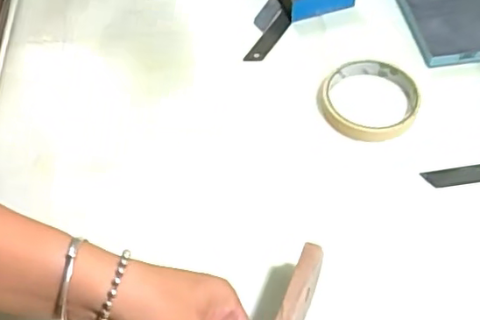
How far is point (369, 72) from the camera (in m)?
0.514
